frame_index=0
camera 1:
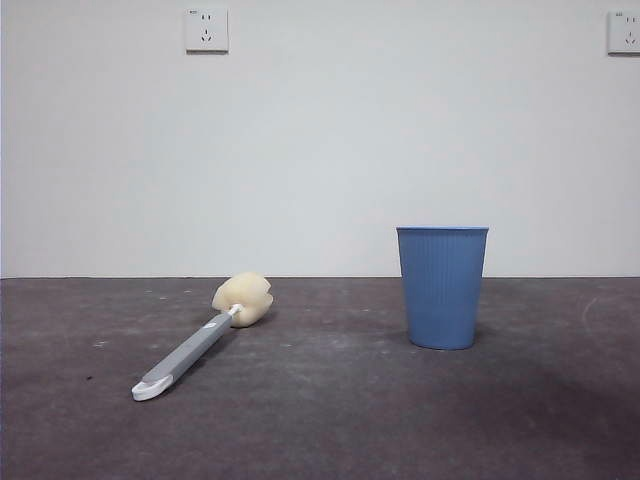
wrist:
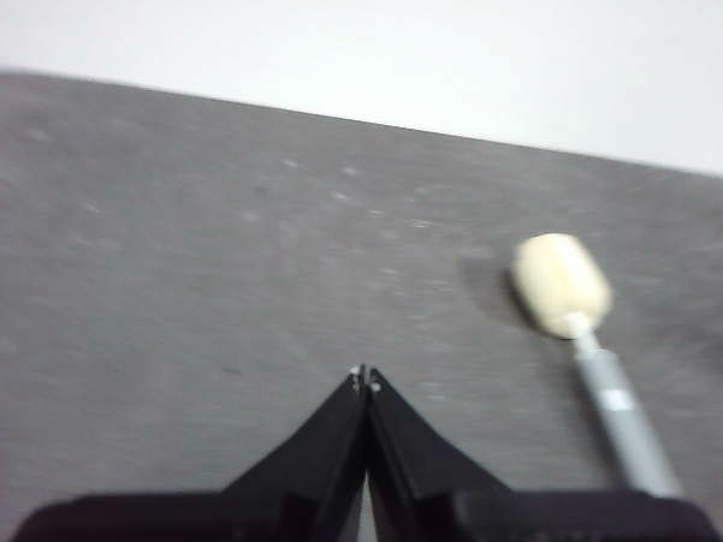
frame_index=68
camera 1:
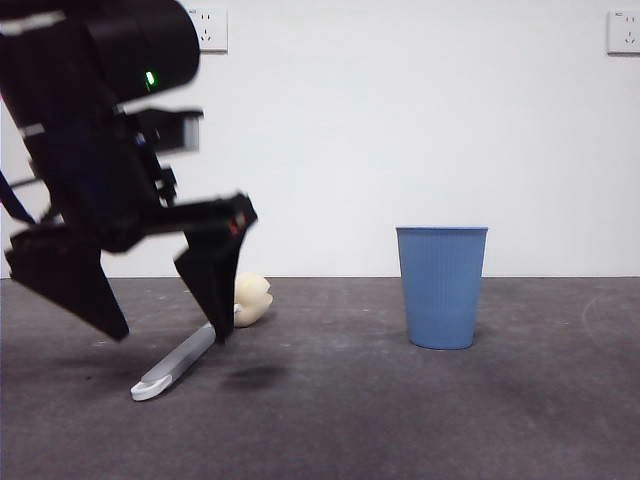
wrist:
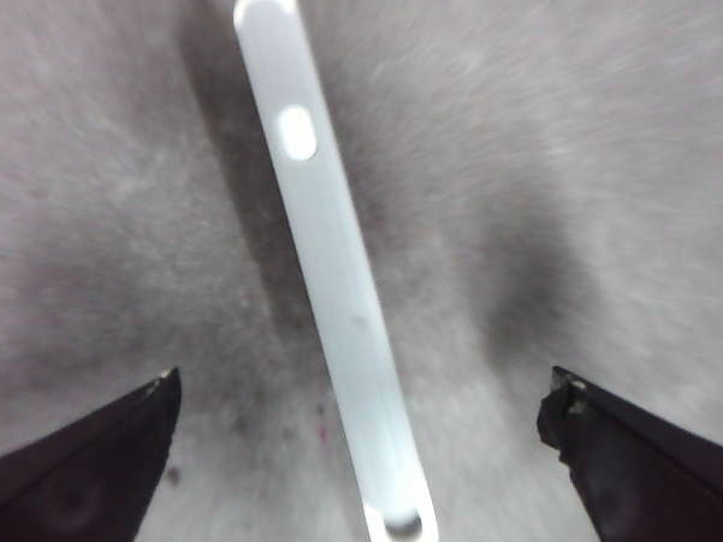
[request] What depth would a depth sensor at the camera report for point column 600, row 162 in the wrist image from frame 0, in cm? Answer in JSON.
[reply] {"estimate_cm": 78.9}
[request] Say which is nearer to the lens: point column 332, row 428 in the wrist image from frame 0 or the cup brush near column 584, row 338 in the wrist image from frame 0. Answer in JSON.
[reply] {"estimate": "point column 332, row 428 in the wrist image from frame 0"}
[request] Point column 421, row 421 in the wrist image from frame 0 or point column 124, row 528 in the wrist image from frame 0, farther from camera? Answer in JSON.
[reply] {"estimate": "point column 421, row 421 in the wrist image from frame 0"}
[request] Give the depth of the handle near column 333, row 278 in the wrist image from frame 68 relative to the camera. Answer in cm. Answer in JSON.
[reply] {"estimate_cm": 16.0}
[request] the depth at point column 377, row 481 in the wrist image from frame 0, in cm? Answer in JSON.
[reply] {"estimate_cm": 10.6}
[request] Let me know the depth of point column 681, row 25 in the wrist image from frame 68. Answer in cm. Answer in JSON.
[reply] {"estimate_cm": 19.4}
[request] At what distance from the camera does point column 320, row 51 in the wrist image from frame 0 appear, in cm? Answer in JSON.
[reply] {"estimate_cm": 67.8}
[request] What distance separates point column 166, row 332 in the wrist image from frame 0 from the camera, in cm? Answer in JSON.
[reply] {"estimate_cm": 30.9}
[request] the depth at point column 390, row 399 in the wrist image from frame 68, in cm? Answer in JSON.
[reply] {"estimate_cm": 15.7}
